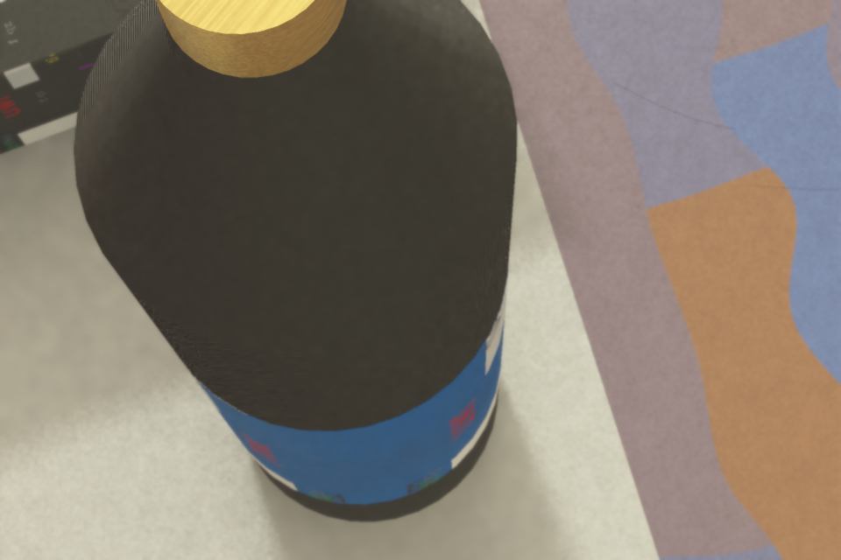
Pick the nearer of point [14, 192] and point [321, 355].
point [321, 355]

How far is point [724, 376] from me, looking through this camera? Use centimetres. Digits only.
53.6

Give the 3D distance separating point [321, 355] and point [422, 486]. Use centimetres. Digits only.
18.5

